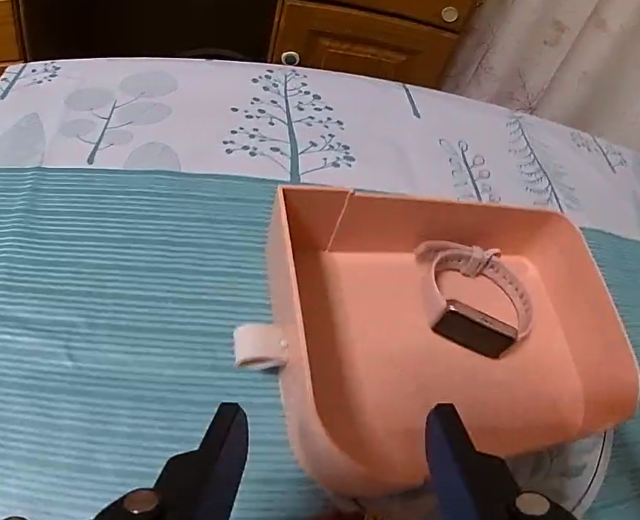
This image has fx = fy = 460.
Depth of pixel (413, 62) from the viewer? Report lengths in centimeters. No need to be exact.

82 centimeters

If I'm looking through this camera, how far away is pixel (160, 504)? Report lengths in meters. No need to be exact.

0.07 meters

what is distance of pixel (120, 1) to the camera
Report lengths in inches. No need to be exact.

27 inches

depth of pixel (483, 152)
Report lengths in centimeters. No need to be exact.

34 centimeters

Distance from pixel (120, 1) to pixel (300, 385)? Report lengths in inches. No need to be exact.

32 inches

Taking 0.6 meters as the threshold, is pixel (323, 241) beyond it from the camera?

no

